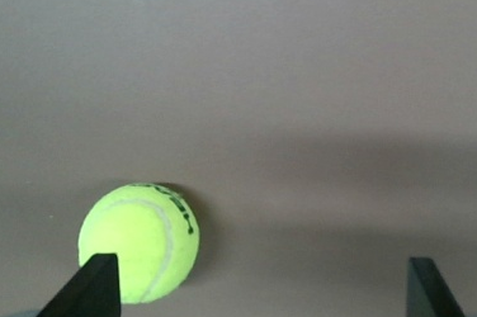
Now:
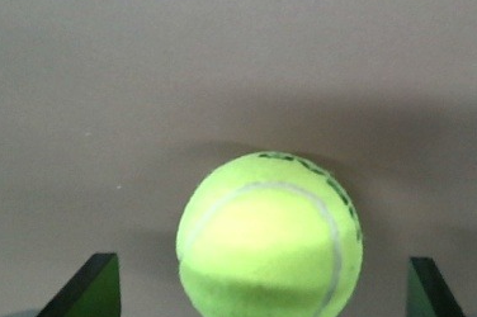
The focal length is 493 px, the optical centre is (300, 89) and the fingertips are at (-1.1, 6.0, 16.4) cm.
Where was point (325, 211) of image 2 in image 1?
[163, 215]
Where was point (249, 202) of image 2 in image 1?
[115, 211]
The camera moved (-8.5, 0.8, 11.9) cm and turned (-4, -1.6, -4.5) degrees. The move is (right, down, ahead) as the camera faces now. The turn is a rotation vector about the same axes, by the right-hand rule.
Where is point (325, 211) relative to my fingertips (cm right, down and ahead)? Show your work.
Same point in image 1: (163, 215)
Lens distortion: small
Corrected for the turn = (163, 215) rotated by (4, 1.6, 4.5) degrees = (172, 168)
Parallax in x = 172 - 325 = -153 px
Pixels from centre = 172 - 300 = -128 px
Depth = (focal length * move right - pixels from centre * move ahead) / parallax = (493 * (-8.5) - (-128) * 11.9) / (-153) = (-4190.5 - (-1523.2)) / (-153) = -2667.3 / (-153) = 17.4 cm
Right of the camera = (x - centre x) * depth / focal length = (325 - 300) * 17.4 / 493 = 0.9 cm
Down from the camera = (y - centre y) * depth / focal length = (211 - 89) * 17.4 / 493 = 4.3 cm
From the fingertips = (right, down, depth) - fingertips = (0.9, 4.3, 17.4) - (-1.1, 6.0, 16.4) = (2.0, -1.7, 1.0) cm
Would the fingertips close on that exact spot? maybe
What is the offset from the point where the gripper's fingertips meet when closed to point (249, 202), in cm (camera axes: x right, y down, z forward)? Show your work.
Same point in image 1: (115, 211)
Lens distortion: small
Corrected for the turn = (115, 211) rotated by (4, 1.6, 4.5) degrees = (125, 160)
Parallax in x = 125 - 249 = -124 px
Pixels from centre = 125 - 300 = -175 px
Depth = (focal length * move right - pixels from centre * move ahead) / parallax = (493 * (-8.5) - (-175) * 11.9) / (-124) = (-4190.5 - (-2082.5)) / (-124) = -2108 / (-124) = 17.0 cm
Right of the camera = (x - centre x) * depth / focal length = (249 - 300) * 17.0 / 493 = -1.8 cm
Down from the camera = (y - centre y) * depth / focal length = (202 - 89) * 17.0 / 493 = 3.9 cm
From the fingertips = (right, down, depth) - fingertips = (-1.8, 3.9, 17.0) - (-1.1, 6.0, 16.4) = (-0.7, -2.1, 0.6) cm
Would the fingertips close on that exact spot? no
